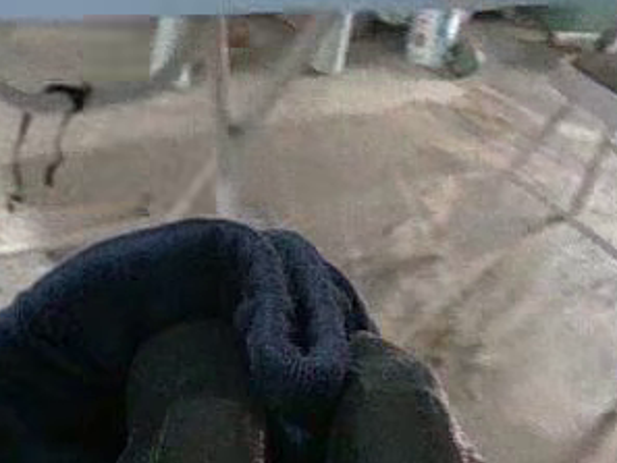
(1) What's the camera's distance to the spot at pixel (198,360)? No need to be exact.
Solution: 0.08 m.
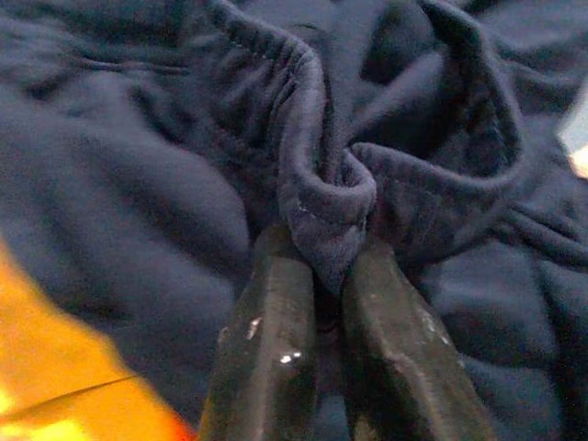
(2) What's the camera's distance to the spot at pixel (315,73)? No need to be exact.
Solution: 0.08 m.
